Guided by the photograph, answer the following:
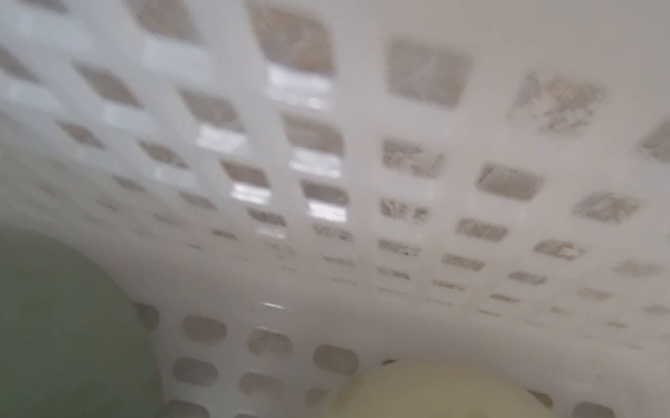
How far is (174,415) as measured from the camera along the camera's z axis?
12.8 cm

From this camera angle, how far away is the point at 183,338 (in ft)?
0.43

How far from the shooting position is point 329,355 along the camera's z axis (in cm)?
12.6

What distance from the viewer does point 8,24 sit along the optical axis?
62mm

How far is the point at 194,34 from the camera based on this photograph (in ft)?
0.18

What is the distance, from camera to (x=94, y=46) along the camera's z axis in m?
0.06
